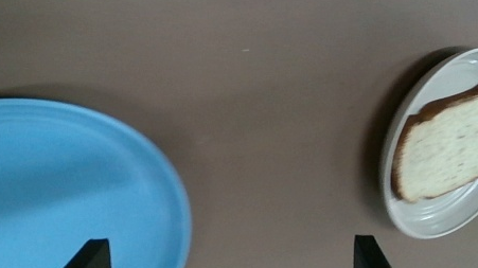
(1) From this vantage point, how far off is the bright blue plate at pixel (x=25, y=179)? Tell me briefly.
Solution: Maybe 23.7 cm.
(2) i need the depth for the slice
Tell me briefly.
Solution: It's about 38.7 cm away.
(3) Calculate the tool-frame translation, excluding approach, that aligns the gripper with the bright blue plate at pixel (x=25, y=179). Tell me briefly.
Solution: Correction is 12.6 cm left and 0.5 cm up.
